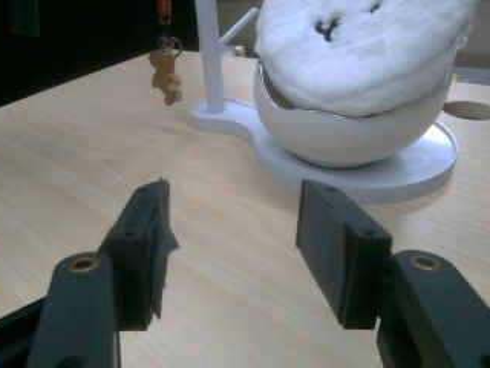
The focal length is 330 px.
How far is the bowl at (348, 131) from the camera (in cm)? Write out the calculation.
Real size: about 11.4 cm
Edge pixels: (258, 111), (427, 131)
Size in the image = sqrt((427 - 258)^2 + (131 - 111)^2) = 170 px
Distance from the camera = focal length * real size / size in the image = 330 * 11.4 / 170 = 22.1 cm
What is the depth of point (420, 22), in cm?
17.6
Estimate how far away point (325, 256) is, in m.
0.086
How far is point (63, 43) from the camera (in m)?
0.767
